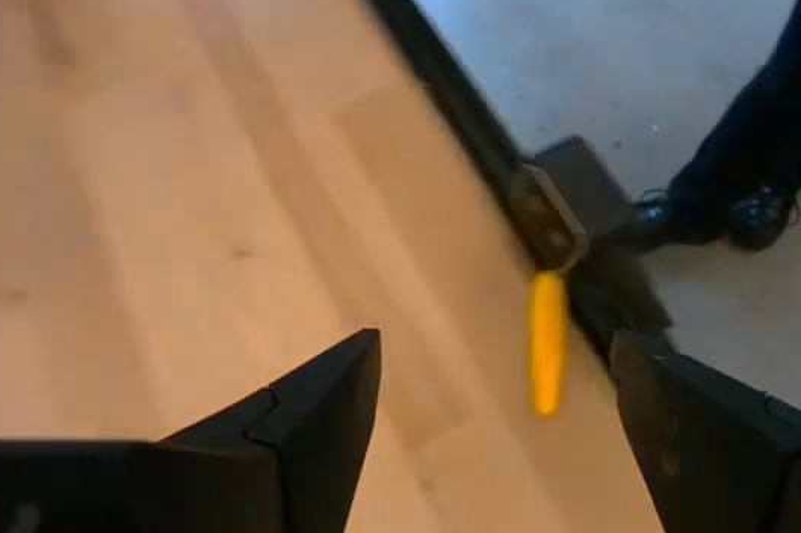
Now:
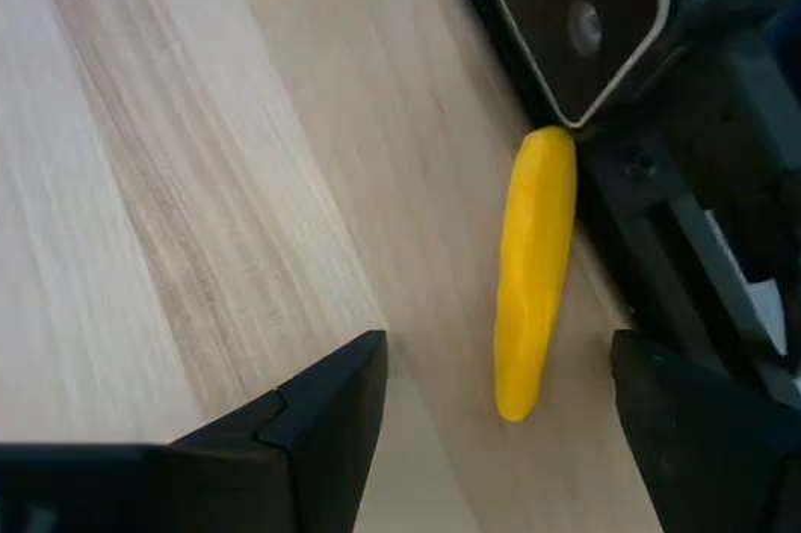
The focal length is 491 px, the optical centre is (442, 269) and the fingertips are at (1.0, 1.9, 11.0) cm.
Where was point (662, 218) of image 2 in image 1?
[613, 311]
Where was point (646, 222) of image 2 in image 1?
[605, 313]
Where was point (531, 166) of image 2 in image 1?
[542, 289]
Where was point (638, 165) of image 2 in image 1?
[596, 286]
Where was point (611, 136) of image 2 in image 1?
[580, 274]
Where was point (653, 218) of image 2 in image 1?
[608, 311]
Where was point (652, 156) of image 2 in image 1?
[602, 282]
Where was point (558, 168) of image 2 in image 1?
[559, 292]
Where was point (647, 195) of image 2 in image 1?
[602, 300]
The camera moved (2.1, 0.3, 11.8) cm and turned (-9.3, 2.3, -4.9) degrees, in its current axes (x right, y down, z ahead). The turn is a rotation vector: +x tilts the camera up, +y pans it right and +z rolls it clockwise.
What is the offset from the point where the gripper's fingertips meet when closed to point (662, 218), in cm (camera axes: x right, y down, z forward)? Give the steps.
Match in image 1: (613, 311)
Lens distortion: small
With the camera's turn undone = (613, 311) rotated by (9.3, -2.3, 4.9) degrees = (590, 245)
Disparity in x = 590 - 662 = -72 px
Pixels from centre = 590 - 442 = 148 px
Depth = (focal length × move right - pixels from centre × move ahead) / disparity = (491 × 2.1 - 148 × 11.8) / (-72) = (1031.1 - 1746.4) / (-72) = -715.3 / (-72) = 9.9 cm
Right of the camera = (x - centre x) × depth / focal length = (662 - 442) × 9.9 / 491 = 4.4 cm
Down from the camera = (y - centre y) × depth / focal length = (218 - 269) × 9.9 / 491 = -1.0 cm
From the fingertips = (right, down, depth) - fingertips = (4.4, -1.0, 9.9) - (1.0, 1.9, 11.0) = (3.4, -2.9, -1.1) cm
If I closed now, would that point be between the fingertips? no
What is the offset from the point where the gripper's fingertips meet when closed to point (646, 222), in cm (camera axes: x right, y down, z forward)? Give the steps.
Match in image 1: (605, 313)
Lens distortion: small
With the camera's turn undone = (605, 313) rotated by (9.3, -2.3, 4.9) degrees = (582, 246)
Disparity in x = 582 - 646 = -64 px
Pixels from centre = 582 - 442 = 140 px
Depth = (focal length × move right - pixels from centre × move ahead) / disparity = (491 × 2.1 - 140 × 11.8) / (-64) = (1031.1 - 1652) / (-64) = -620.9 / (-64) = 9.7 cm
Right of the camera = (x - centre x) × depth / focal length = (646 - 442) × 9.7 / 491 = 4.0 cm
Down from the camera = (y - centre y) × depth / focal length = (222 - 269) × 9.7 / 491 = -0.9 cm
From the fingertips = (right, down, depth) - fingertips = (4.0, -0.9, 9.7) - (1.0, 1.9, 11.0) = (3.0, -2.8, -1.3) cm
If I closed now, would that point be between the fingertips? no
